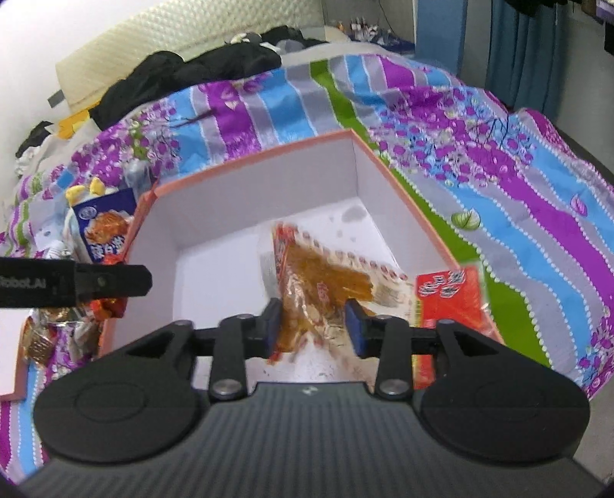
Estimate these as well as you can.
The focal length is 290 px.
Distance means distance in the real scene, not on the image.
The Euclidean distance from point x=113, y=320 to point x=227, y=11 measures 183.2cm.
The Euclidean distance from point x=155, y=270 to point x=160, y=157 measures 33.2cm.
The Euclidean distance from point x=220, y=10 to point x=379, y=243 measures 177.9cm.
